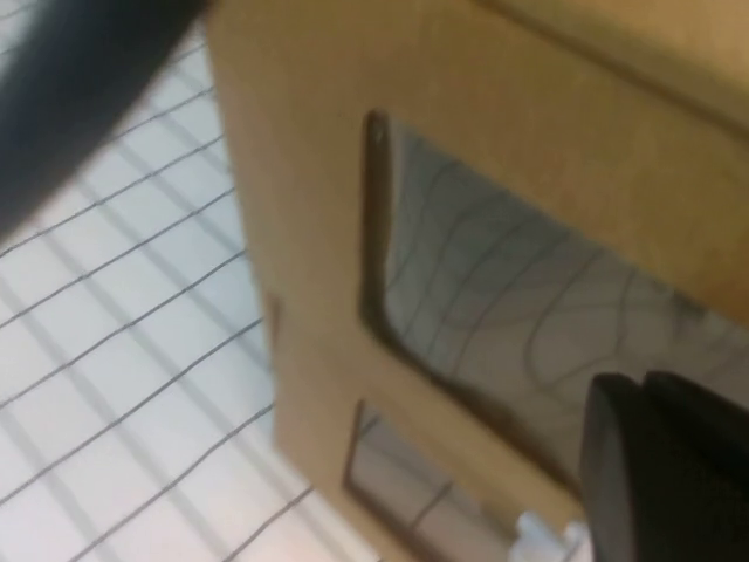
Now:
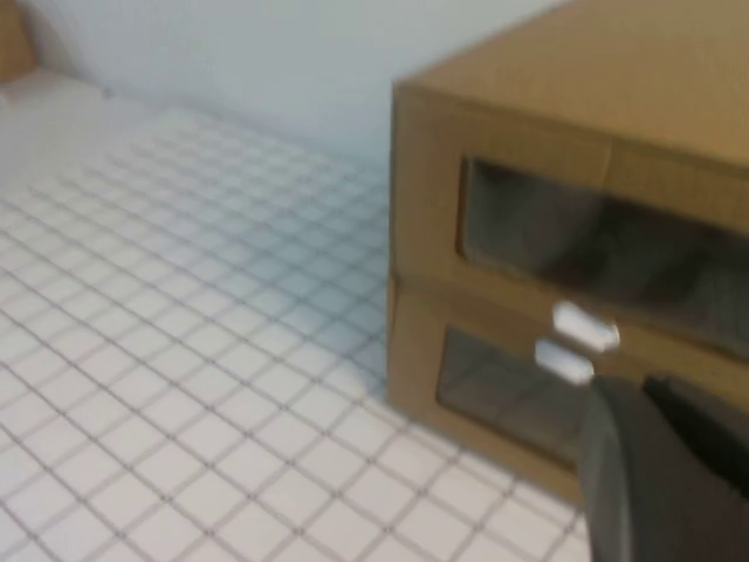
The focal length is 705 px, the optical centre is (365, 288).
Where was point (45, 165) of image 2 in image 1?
out of view
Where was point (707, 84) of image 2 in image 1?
out of view
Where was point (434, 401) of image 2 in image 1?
[341, 486]
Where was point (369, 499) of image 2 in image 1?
out of view
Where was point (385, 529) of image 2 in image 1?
out of view
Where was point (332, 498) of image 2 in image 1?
out of view
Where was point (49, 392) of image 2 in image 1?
out of view
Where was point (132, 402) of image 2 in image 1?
out of view
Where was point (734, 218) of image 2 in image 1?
out of view
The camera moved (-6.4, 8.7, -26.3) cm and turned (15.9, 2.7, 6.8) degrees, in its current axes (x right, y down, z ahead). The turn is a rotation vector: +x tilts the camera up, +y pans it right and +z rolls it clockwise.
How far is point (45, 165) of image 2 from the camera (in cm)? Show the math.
Match in image 1: out of view, so can't triangulate
Depth ≈ 101.7 cm
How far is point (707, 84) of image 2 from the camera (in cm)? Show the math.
Match in image 1: out of view, so can't triangulate
Depth ≈ 40.6 cm
